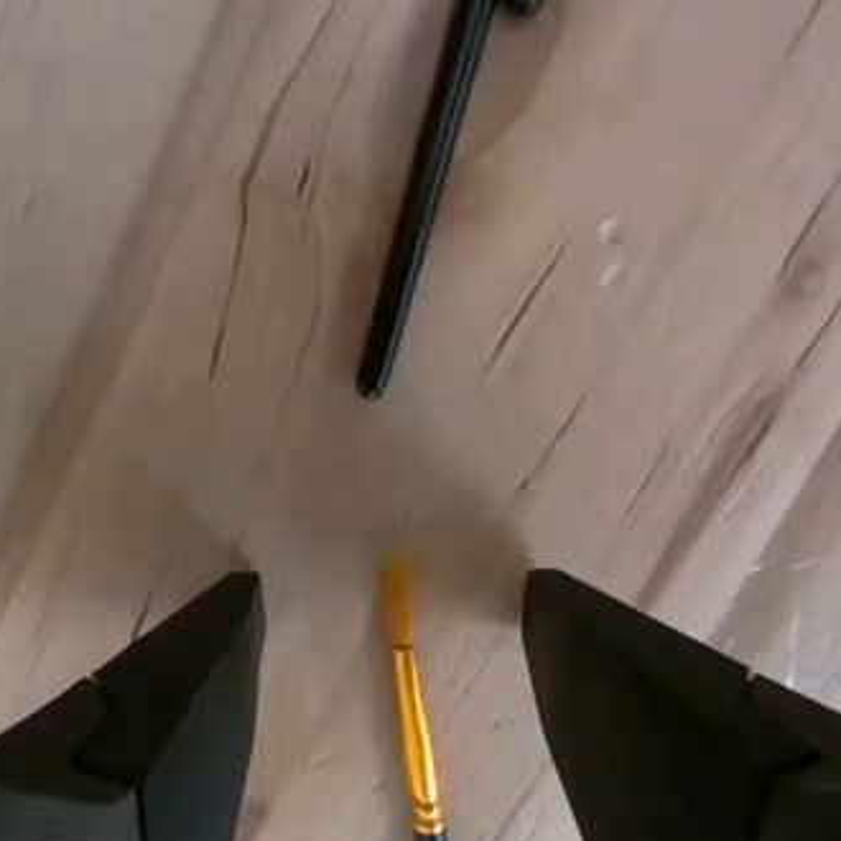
How distant is the yellow-ferruled brush @ (406, 735) from the gripper fingertips?
=> Around 1.9 centimeters to the yellow-ferruled brush @ (406, 735).
